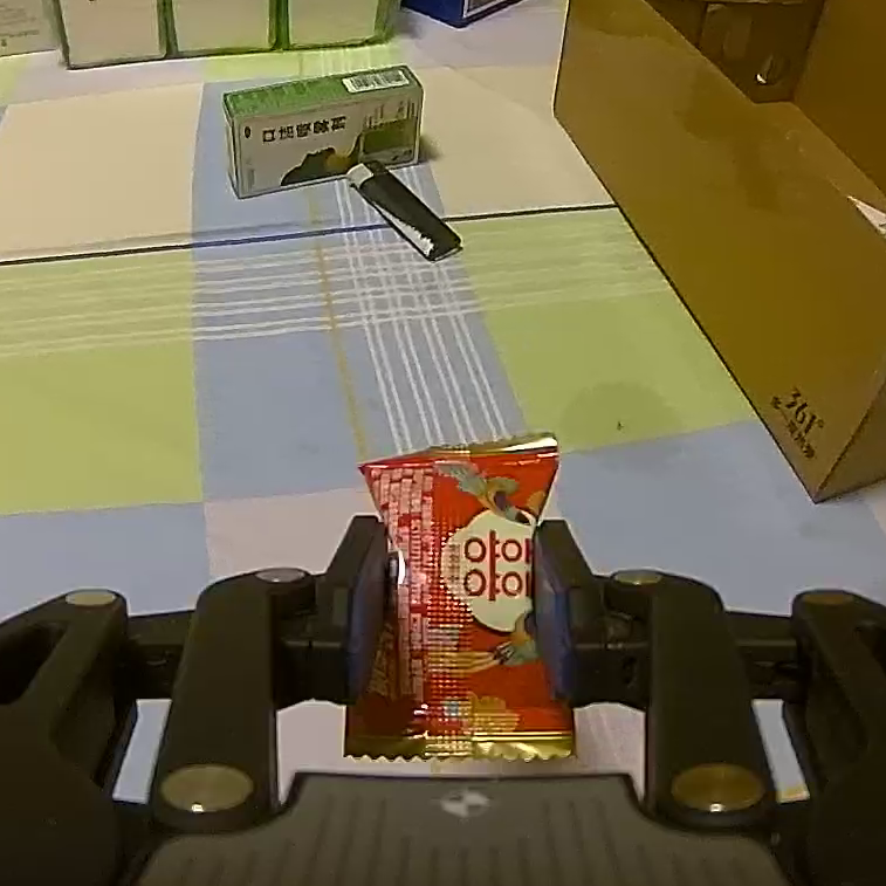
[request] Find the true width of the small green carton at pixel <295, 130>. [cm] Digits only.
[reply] 6.1
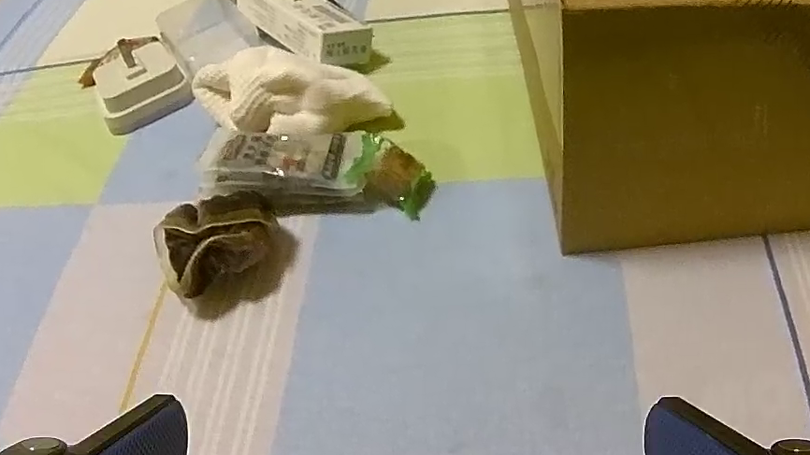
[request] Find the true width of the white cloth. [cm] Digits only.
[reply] 4.5
